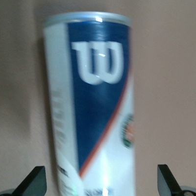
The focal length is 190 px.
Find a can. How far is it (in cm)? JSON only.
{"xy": [94, 130], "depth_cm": 15.1}
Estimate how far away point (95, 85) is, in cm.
14.6
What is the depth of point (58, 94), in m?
0.155
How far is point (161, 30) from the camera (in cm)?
24.3
